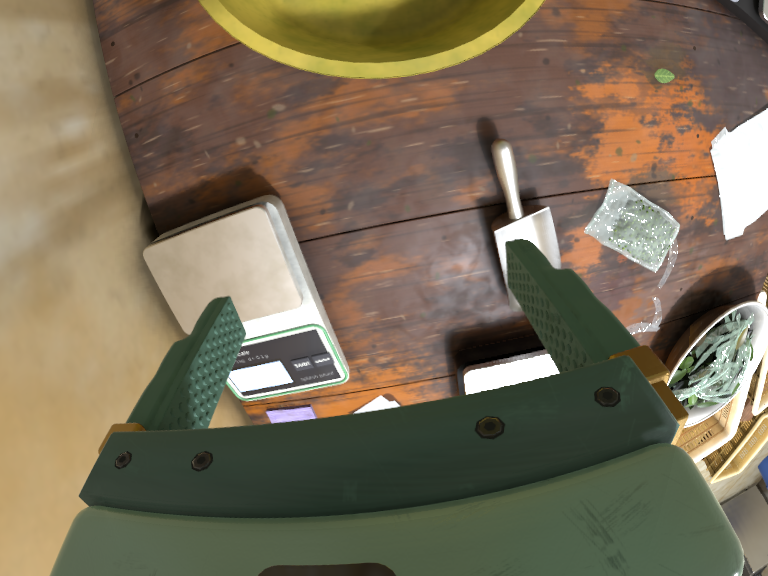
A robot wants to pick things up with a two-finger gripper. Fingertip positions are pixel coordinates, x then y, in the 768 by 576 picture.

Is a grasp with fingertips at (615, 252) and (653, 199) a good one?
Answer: Yes

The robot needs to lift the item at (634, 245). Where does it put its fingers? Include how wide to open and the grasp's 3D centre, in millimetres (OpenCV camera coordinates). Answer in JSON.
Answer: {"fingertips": [[623, 259], [655, 199]], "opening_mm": 90, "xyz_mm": [329, -75, 424]}

